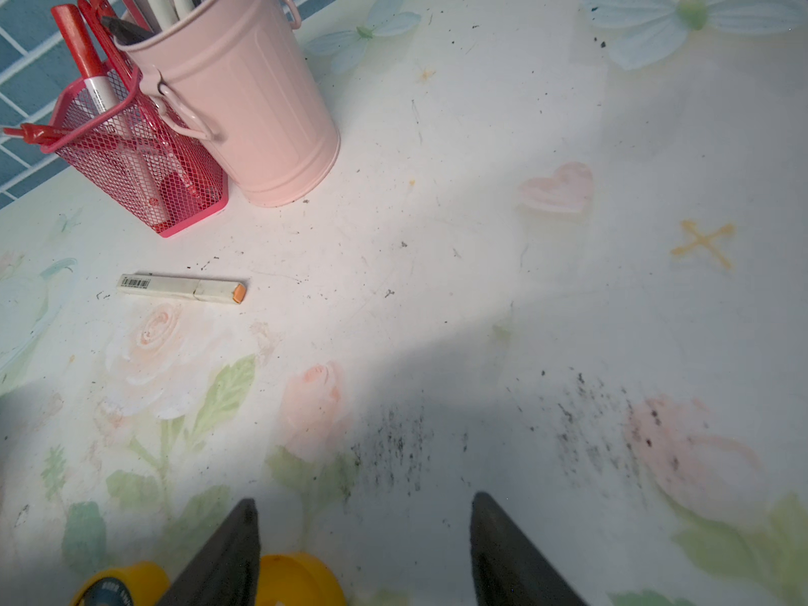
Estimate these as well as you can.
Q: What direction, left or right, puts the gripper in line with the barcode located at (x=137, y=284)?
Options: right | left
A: left
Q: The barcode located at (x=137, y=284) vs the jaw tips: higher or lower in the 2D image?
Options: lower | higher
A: higher
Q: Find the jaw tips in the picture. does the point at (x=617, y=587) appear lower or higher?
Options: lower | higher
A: lower
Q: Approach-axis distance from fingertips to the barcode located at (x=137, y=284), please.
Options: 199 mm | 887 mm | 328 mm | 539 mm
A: 199 mm
